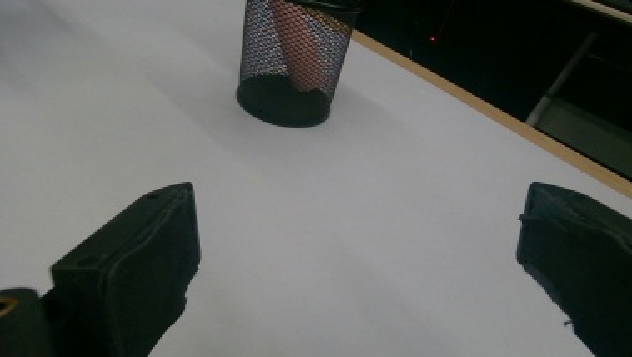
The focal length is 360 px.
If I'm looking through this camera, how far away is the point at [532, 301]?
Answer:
211 mm
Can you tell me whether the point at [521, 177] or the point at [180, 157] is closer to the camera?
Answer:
The point at [180, 157]
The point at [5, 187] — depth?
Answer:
186 mm
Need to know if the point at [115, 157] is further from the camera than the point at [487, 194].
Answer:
No
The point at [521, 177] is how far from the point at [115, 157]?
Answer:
321 mm
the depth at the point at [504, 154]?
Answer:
347 mm
